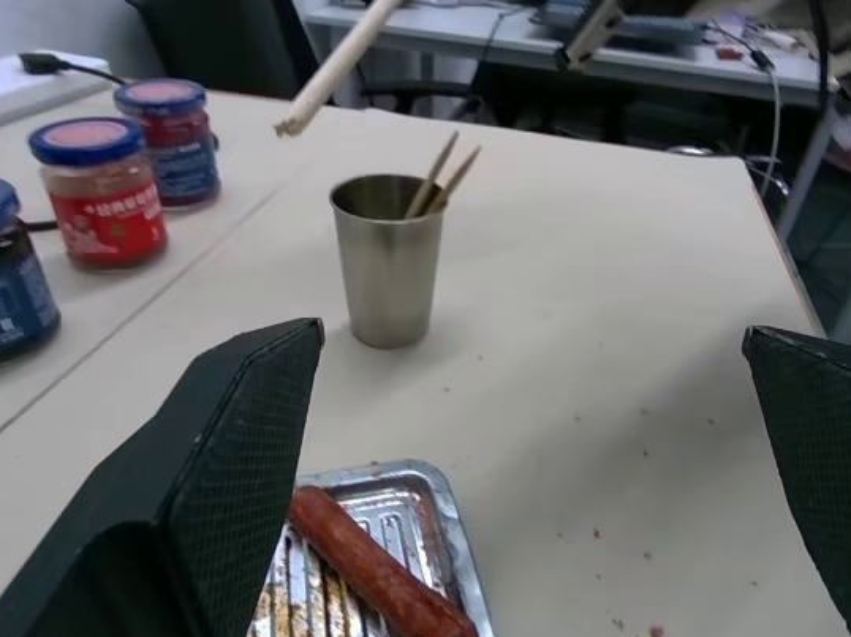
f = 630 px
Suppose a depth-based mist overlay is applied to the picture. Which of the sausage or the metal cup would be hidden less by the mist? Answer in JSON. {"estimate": "the sausage"}
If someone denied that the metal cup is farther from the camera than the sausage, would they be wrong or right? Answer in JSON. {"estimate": "wrong"}
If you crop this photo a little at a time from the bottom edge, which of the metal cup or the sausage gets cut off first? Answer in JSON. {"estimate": "the sausage"}
